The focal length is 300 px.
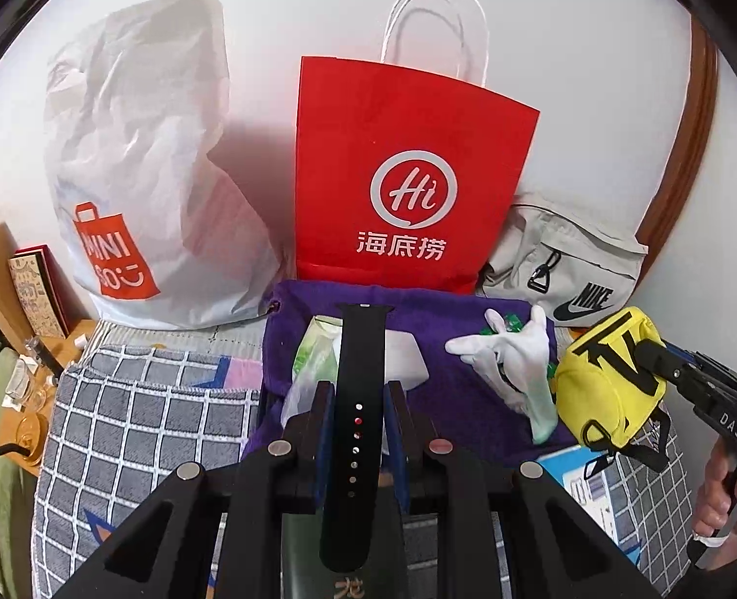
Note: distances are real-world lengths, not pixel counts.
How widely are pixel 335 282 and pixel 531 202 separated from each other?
0.871 ft

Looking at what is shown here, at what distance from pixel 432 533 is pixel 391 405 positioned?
0.620ft

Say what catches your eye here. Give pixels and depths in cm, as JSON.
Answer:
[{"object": "red bag", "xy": [411, 179], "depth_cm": 26.6}, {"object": "black strap", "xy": [358, 414], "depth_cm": 11.8}]

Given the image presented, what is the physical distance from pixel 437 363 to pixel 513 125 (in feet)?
0.86

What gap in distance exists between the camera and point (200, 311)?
27.0cm

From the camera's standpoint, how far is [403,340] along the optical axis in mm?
279

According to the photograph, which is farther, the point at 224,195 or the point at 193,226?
the point at 224,195

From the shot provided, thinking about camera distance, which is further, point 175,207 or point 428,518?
point 428,518

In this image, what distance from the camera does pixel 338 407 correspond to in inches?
4.70

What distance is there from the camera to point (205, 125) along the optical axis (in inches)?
6.46

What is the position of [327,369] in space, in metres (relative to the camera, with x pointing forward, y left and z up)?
(0.251, 0.035, -0.060)

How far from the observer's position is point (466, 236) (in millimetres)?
316

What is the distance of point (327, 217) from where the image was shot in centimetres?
29.3

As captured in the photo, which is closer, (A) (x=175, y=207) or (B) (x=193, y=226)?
(A) (x=175, y=207)

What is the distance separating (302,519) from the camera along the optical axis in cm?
14.6

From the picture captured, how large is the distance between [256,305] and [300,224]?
0.325ft

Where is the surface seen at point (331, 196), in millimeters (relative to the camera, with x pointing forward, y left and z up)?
(276, 35, 99)

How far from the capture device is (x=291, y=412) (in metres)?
0.23
